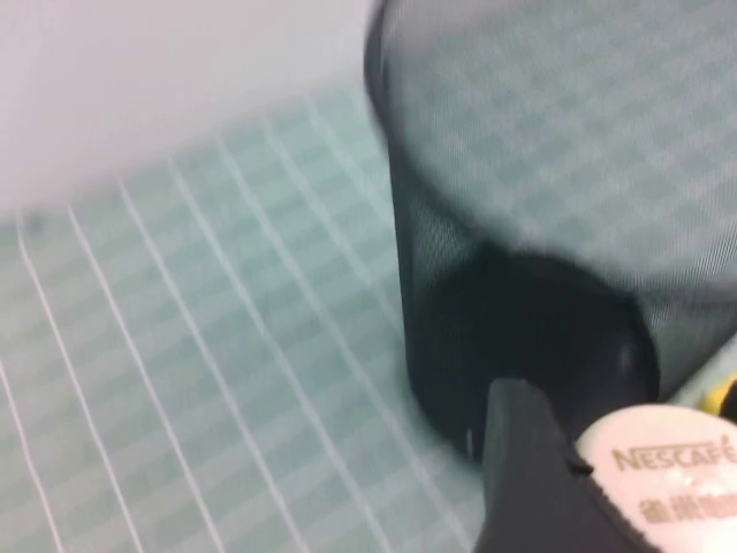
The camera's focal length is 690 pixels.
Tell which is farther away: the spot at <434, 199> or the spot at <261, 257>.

the spot at <261, 257>

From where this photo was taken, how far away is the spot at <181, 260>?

597 mm

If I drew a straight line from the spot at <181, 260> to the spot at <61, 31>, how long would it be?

196 mm

